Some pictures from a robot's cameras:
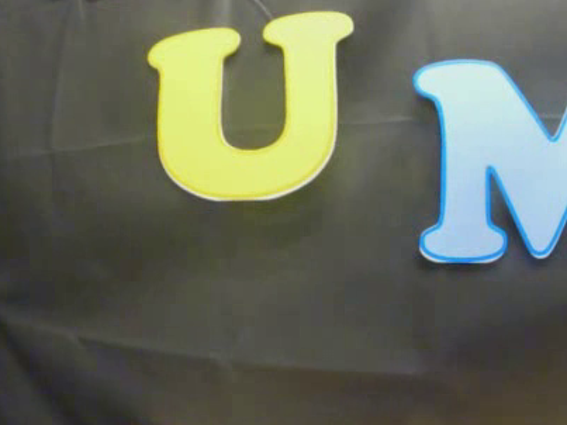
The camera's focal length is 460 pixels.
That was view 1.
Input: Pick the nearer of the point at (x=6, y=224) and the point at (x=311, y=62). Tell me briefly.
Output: Going with the point at (x=311, y=62).
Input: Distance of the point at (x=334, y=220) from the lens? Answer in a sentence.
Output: It's roughly 71.0cm from the lens.
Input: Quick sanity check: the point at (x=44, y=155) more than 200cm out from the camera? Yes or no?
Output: No
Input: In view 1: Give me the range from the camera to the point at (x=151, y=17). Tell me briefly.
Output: Roughly 81.2cm.
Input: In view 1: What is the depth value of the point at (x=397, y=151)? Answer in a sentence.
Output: The depth is 67.9cm.
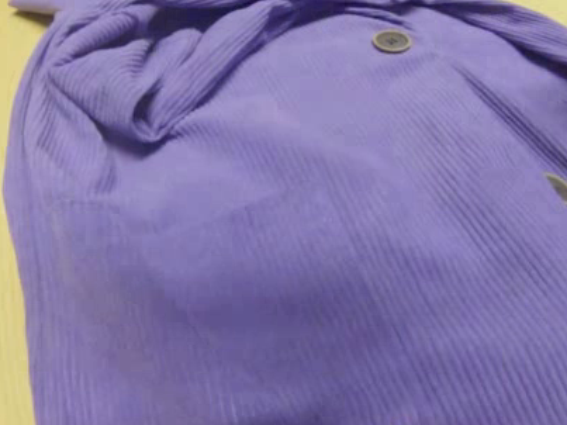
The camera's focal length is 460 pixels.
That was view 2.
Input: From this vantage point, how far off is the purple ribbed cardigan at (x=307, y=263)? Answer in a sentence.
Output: It's about 16.9cm away.
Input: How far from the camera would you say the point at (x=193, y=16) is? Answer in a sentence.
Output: It's 25.4cm away.
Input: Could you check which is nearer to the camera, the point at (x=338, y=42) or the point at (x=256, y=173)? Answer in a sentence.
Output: The point at (x=256, y=173) sits closer.
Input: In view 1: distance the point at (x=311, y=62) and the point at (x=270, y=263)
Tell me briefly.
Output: roughly 39.1cm
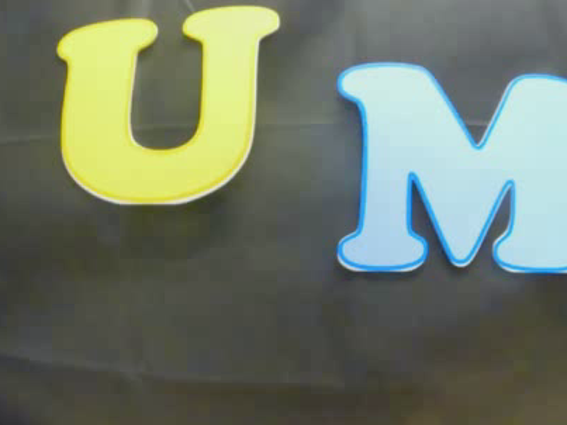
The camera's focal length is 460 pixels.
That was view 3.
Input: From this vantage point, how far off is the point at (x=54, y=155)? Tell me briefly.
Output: 64.9cm.
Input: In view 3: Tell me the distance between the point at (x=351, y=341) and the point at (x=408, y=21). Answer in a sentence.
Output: I get 55.2cm.
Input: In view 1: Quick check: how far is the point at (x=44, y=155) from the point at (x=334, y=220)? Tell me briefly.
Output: Approximately 64.9cm.
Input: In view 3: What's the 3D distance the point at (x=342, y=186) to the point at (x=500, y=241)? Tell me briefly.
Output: approx 24.9cm
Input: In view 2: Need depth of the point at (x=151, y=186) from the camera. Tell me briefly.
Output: Approximately 19.8cm.
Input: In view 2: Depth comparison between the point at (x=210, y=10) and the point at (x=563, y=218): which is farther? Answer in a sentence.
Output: That would be the point at (x=210, y=10).
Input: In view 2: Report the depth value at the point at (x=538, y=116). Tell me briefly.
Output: Roughly 21.3cm.
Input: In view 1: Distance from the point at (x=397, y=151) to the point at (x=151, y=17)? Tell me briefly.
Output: Roughly 57.4cm.
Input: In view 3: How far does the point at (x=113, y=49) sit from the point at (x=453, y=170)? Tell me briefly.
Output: roughly 55.7cm
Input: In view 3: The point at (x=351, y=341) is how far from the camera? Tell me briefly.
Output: Approximately 62.1cm.
